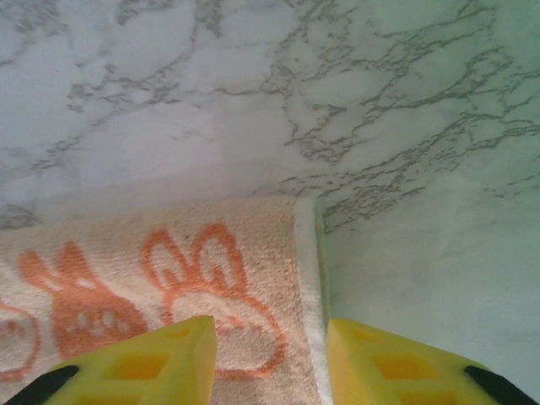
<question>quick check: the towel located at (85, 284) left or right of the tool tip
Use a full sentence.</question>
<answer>Aligning the TCP with the towel located at (85, 284) requires a shift to the left.</answer>
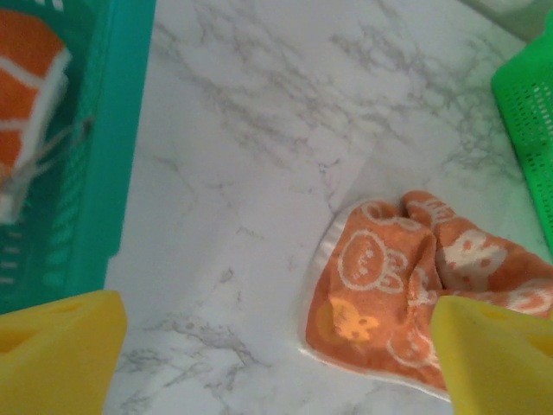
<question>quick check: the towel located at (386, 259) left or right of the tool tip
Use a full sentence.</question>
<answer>Aligning the TCP with the towel located at (386, 259) requires a shift to the right.</answer>
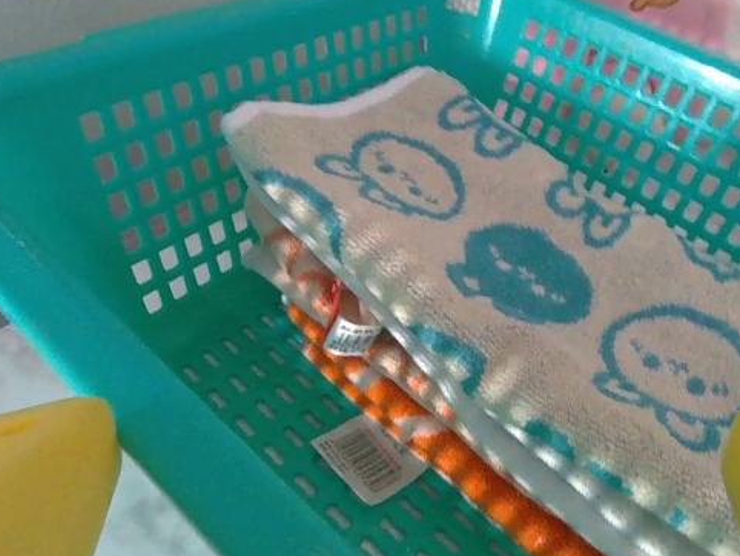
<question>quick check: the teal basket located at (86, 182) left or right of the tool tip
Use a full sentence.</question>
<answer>Aligning the TCP with the teal basket located at (86, 182) requires a shift to the left.</answer>
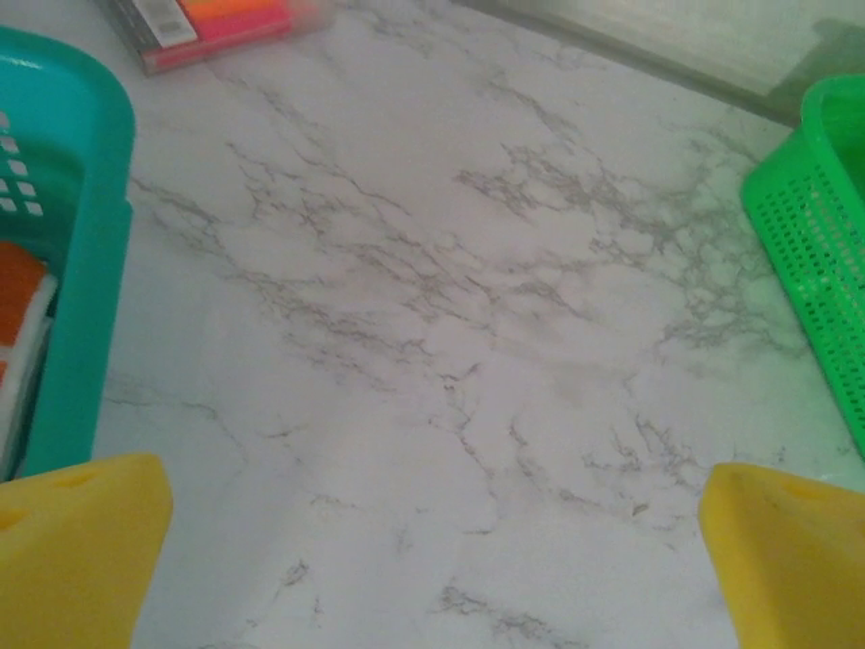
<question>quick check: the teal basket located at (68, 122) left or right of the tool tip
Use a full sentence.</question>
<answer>Aligning the TCP with the teal basket located at (68, 122) requires a shift to the left.</answer>
